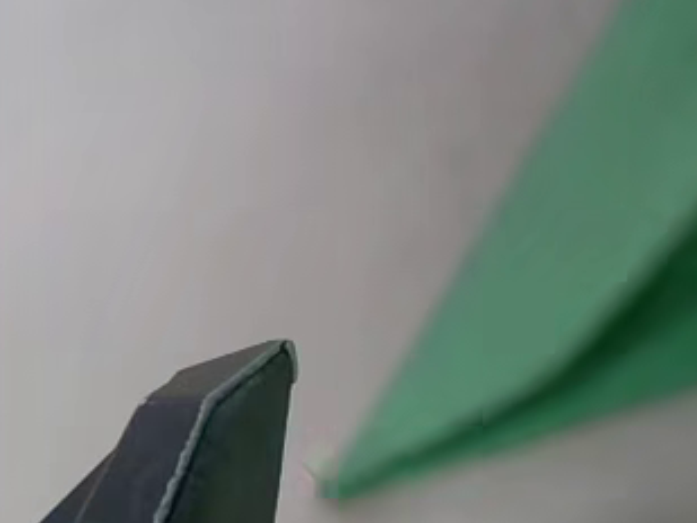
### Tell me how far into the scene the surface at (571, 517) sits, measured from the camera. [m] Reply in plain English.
The depth of the surface at (571, 517) is 0.111 m.

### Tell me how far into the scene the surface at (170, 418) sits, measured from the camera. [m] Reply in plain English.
The depth of the surface at (170, 418) is 0.074 m.

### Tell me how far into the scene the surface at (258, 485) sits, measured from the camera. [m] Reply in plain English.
The depth of the surface at (258, 485) is 0.086 m.

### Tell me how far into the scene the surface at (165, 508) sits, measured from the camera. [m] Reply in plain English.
The depth of the surface at (165, 508) is 0.065 m.

